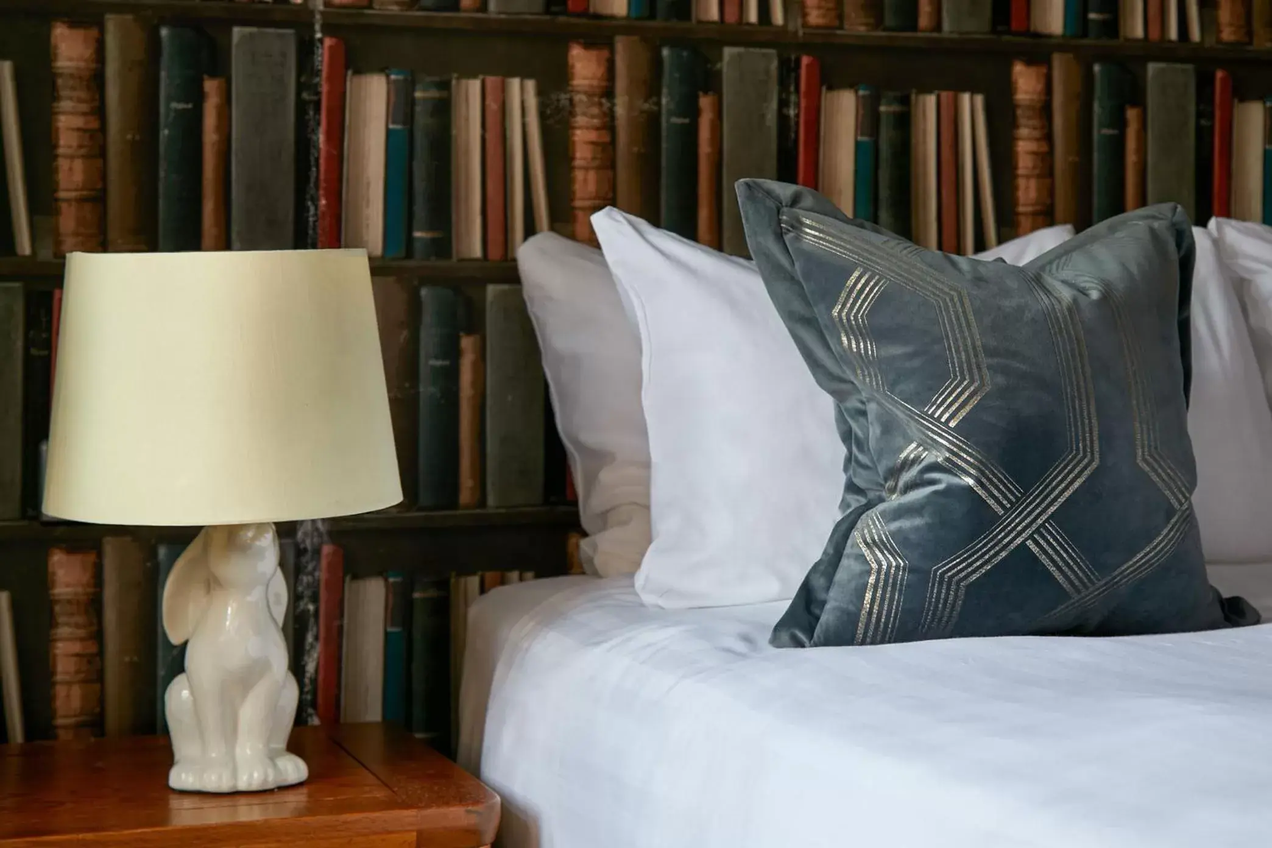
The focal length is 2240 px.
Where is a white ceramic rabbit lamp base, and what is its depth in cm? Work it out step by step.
Location: (229, 664)
Edge pixels: (226, 527), (234, 791)
Size in pixels = √((234 − 226)² + (791 − 527)²) = 264 px
Actual size ≈ 25.1 cm
Depth = focal length × actual size / size in pixels = 2240 × 25.1 / 264 = 213.0 cm
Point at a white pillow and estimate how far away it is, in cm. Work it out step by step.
Location: (593, 393)
Edge pixels: (555, 233), (628, 571)
Size in pixels = √((628 − 555)² + (571 − 233)²) = 346 px
Actual size ≈ 38.2 cm
Depth = focal length × actual size / size in pixels = 2240 × 38.2 / 346 = 247.3 cm
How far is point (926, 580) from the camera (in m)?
1.959
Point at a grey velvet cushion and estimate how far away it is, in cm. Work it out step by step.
Location: (996, 427)
Edge pixels: (783, 183), (1149, 630)
Size in pixels = √((1149 − 783)² + (630 − 183)²) = 578 px
Actual size ≈ 51.6 cm
Depth = focal length × actual size / size in pixels = 2240 × 51.6 / 578 = 200.0 cm
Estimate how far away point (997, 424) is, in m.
1.960
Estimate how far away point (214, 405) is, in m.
2.019
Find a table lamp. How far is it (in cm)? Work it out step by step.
Location: (223, 460)
Edge pixels: (211, 254), (238, 788)
Size in pixels = √((238 − 211)² + (788 − 254)²) = 535 px
Actual size ≈ 48.8 cm
Depth = focal length × actual size / size in pixels = 2240 × 48.8 / 535 = 204.3 cm
